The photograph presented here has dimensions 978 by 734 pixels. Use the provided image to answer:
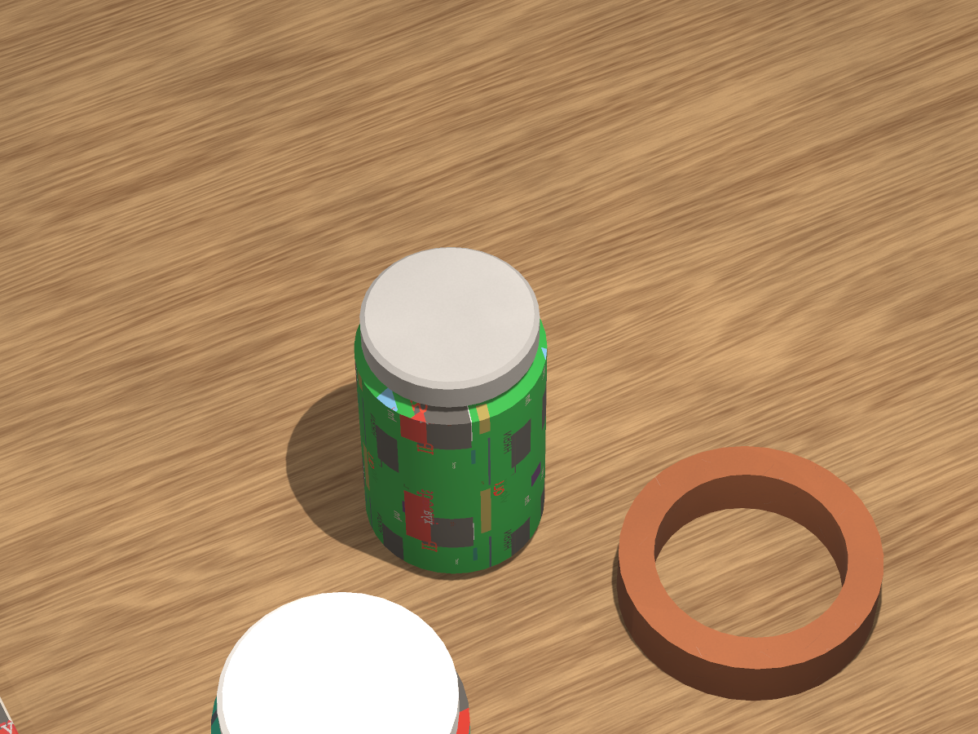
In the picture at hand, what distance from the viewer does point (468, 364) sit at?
40.07 inches

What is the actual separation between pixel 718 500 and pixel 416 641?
8.68 inches

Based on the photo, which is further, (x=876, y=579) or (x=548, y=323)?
(x=548, y=323)

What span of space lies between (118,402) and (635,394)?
217 mm

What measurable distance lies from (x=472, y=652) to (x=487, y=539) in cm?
4.5

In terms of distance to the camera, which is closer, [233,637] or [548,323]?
[233,637]

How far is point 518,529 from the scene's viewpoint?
1102 millimetres

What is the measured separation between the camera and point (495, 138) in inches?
49.36

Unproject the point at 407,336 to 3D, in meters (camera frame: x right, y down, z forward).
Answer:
(-0.030, -0.011, 1.026)

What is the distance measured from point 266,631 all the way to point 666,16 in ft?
1.516

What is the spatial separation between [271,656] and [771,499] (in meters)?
0.267

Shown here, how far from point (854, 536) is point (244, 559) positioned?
9.60 inches

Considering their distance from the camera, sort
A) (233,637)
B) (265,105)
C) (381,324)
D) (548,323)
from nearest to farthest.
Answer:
(381,324) < (233,637) < (548,323) < (265,105)

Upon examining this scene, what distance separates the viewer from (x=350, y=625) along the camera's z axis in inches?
37.29

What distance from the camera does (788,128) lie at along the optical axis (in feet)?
4.122

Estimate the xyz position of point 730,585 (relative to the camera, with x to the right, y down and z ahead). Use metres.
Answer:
(0.096, 0.087, 1.111)

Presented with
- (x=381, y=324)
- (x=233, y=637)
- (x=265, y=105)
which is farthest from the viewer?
(x=265, y=105)

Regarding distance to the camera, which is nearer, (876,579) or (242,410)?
(876,579)

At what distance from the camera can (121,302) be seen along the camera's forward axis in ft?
3.933

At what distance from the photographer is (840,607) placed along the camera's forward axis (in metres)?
1.076

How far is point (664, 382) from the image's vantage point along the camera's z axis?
3.842 ft

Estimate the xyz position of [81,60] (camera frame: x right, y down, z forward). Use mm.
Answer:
(-188, -141, 1284)

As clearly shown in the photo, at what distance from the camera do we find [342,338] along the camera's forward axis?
1186mm
